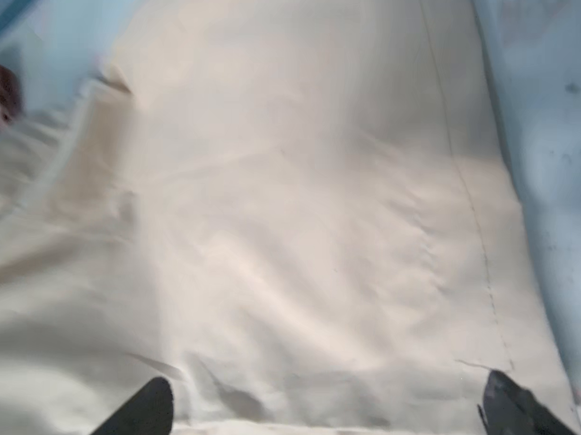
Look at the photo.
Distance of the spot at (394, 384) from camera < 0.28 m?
Yes
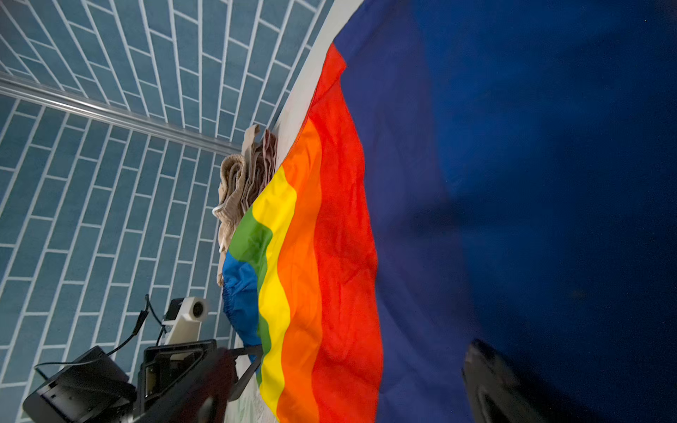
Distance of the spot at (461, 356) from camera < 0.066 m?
No
